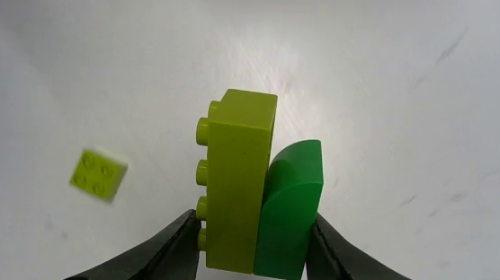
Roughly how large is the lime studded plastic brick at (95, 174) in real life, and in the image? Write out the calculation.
Real span ~ 3.5 cm
Endpoints: (76, 166), (118, 184)
Span in the image = sqrt((118 - 76)**2 + (184 - 166)**2) = 46 px
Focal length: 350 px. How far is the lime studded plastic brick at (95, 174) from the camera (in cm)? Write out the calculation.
Depth = focal length * real span / span in the image = 350 * 3.5 / 46 = 26.6 cm
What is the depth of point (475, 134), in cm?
30.7
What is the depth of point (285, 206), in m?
0.116
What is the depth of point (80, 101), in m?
0.293
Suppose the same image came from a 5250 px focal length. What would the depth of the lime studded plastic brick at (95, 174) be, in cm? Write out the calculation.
Depth = focal length * real span / span in the image = 5250 * 3.5 / 46 = 399.5 cm
